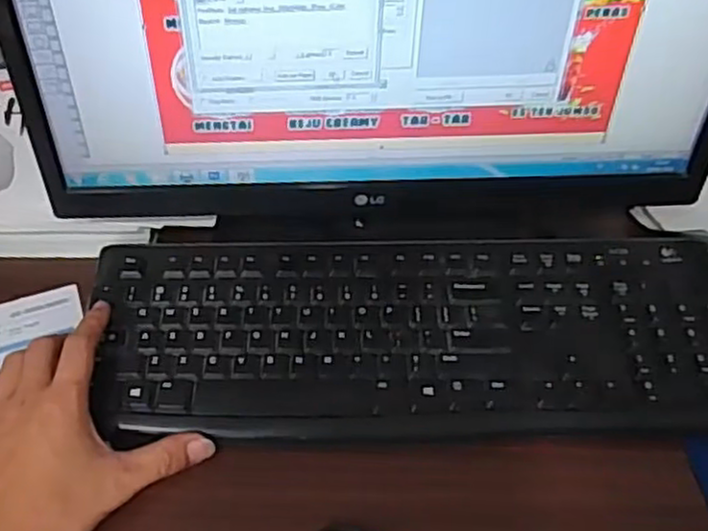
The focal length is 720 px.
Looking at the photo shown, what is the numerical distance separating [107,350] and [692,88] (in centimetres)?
40.0

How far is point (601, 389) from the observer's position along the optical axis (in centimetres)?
46.6

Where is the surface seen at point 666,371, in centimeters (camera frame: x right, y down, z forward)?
(19.3, 6.6, 47.7)

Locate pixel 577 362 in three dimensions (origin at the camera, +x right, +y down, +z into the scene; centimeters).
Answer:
(14.0, 6.2, 47.8)

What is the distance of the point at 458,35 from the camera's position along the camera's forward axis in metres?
0.418

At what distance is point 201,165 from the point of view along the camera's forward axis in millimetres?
466

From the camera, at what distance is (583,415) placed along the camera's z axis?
0.457m

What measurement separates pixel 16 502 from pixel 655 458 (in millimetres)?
368

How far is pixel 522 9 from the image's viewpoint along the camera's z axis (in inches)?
16.16

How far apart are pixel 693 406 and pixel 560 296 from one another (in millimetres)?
103

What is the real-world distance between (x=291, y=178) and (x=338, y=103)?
64mm

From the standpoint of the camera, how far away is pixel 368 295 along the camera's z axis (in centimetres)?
50.3

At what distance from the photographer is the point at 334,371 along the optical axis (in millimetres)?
467

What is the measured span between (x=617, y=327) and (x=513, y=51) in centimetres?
19.6

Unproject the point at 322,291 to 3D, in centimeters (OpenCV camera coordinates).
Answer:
(-2.5, 1.8, 50.3)

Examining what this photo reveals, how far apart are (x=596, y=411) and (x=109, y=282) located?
33.5 cm

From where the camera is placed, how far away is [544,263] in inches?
20.74

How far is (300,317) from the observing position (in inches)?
19.31
